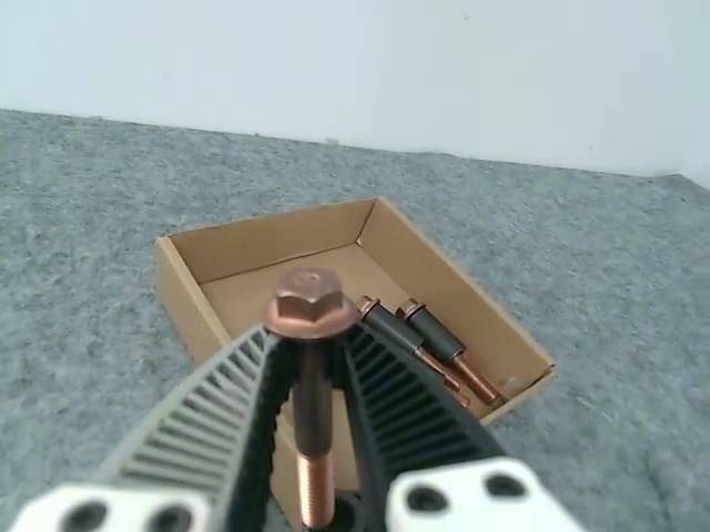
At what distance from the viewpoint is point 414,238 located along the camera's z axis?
13.04 inches

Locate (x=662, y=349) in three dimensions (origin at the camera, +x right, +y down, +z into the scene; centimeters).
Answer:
(23.6, 6.2, 38.6)

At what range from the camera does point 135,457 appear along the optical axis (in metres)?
0.080

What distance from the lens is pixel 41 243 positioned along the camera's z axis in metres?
0.286

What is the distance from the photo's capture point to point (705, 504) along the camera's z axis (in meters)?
0.273

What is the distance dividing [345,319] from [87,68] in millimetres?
367

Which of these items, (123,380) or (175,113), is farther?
(175,113)

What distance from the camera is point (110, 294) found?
0.889ft

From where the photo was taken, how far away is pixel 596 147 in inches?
23.50

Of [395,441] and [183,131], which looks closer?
[395,441]

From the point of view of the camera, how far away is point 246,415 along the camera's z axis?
9.0 cm

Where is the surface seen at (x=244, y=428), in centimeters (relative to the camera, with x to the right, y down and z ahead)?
(-1.9, 2.8, 8.7)

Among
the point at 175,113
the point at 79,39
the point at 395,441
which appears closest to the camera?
the point at 395,441

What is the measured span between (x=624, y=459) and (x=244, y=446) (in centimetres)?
27.3

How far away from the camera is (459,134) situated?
52.4 centimetres

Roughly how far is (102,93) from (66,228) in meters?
0.147

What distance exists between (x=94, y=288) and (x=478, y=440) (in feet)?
0.809
